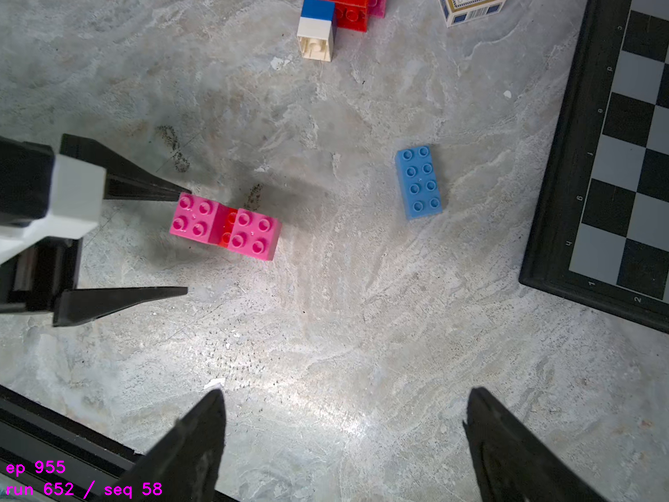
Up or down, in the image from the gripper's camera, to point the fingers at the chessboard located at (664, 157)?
Up.

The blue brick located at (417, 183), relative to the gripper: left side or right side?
Right.

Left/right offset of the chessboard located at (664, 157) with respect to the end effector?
Right by 28.8 cm.

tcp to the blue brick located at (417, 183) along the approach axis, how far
Approx. 21.0 cm.

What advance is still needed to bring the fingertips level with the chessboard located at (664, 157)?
Approx. 20.7 cm.

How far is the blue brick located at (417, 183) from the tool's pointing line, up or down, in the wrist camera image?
Up by 0.4 cm.

